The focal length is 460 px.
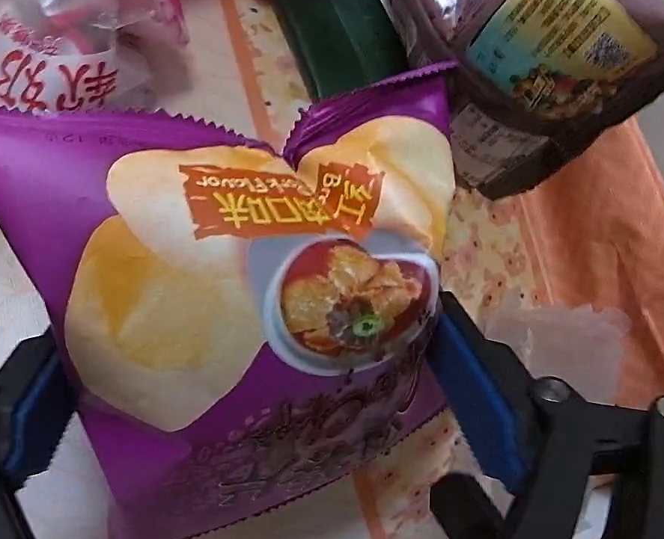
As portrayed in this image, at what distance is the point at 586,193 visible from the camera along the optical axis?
169mm

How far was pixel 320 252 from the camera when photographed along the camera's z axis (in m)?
0.081

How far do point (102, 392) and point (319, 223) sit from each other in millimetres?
50

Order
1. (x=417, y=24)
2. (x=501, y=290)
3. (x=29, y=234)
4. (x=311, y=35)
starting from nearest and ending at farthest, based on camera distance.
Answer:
(x=29, y=234), (x=417, y=24), (x=311, y=35), (x=501, y=290)

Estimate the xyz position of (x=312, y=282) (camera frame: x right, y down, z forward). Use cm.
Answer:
(-0.3, 0.2, 7.9)

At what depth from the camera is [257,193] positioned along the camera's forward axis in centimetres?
7.8

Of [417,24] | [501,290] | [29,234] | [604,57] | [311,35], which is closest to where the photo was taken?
[29,234]

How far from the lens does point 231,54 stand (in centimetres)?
13.8

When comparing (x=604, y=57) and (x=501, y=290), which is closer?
(x=604, y=57)

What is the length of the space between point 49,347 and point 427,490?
0.433 ft

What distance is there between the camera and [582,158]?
16.6 cm

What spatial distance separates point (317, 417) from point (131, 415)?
0.036 meters

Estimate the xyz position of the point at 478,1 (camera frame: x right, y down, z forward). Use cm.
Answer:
(4.0, -6.5, 9.9)

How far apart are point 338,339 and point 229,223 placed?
2.9cm

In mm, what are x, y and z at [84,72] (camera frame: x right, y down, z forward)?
(-58, -45, 91)

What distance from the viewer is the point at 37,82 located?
8.4 centimetres

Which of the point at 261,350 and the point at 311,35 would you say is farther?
the point at 311,35

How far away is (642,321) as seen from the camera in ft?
0.526

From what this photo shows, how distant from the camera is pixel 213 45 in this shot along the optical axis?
0.136 meters

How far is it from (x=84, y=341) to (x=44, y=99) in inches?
2.41

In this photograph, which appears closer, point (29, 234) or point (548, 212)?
point (29, 234)

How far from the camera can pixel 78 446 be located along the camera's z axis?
0.107m
